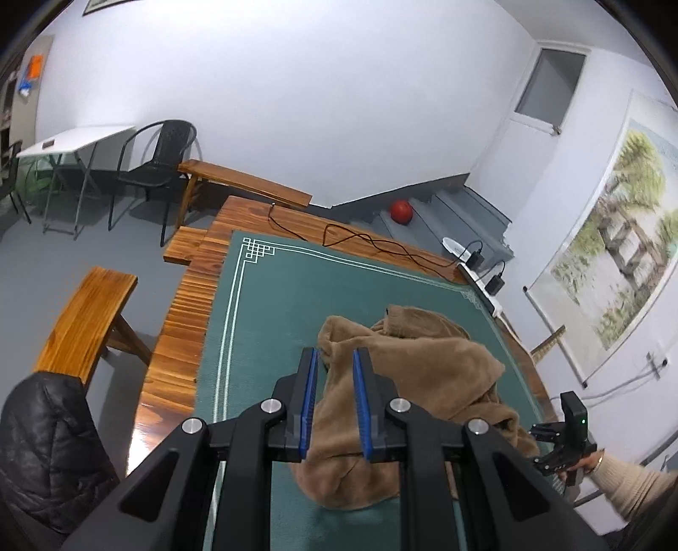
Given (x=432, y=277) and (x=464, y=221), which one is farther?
(x=464, y=221)

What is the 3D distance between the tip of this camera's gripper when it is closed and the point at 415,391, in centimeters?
21.3

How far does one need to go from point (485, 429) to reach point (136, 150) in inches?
93.08

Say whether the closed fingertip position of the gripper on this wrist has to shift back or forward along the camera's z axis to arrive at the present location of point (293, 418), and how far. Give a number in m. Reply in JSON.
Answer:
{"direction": "back", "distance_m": 0.056}

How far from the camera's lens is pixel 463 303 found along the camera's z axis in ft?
2.376

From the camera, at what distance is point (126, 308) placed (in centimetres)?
102.2

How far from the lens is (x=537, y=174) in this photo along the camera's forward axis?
137.6 centimetres

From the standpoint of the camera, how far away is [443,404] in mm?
284

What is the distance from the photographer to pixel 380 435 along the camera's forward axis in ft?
0.223

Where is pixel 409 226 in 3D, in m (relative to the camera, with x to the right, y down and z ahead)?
(0.644, -0.537, 2.123)

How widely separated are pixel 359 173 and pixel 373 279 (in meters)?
1.615

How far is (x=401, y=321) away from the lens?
0.405m

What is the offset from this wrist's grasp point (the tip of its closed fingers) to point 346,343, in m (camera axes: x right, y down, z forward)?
(0.016, 0.037, 0.204)

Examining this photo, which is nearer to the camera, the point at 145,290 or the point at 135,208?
the point at 145,290

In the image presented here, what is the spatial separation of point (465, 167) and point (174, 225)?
2.520 m

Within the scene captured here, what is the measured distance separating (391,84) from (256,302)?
1935 millimetres

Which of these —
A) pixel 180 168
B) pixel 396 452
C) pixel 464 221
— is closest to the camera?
pixel 396 452

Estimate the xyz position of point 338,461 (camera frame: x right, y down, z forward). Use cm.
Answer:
(0.4, 18.2, 23.2)

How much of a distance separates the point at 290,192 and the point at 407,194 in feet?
3.585

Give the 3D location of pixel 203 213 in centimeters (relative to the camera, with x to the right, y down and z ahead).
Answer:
(-103.7, -59.6, 181.2)

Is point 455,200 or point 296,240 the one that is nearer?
point 296,240

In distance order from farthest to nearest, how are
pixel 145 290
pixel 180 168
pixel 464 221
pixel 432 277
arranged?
pixel 464 221 → pixel 180 168 → pixel 145 290 → pixel 432 277

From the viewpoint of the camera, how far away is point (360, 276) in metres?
0.613

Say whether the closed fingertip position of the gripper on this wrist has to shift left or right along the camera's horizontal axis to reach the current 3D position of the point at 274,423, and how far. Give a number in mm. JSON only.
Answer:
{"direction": "left", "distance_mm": 19}

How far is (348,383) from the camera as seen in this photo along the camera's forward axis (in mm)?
309

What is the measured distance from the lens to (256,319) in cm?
40.7

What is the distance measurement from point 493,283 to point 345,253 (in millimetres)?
529
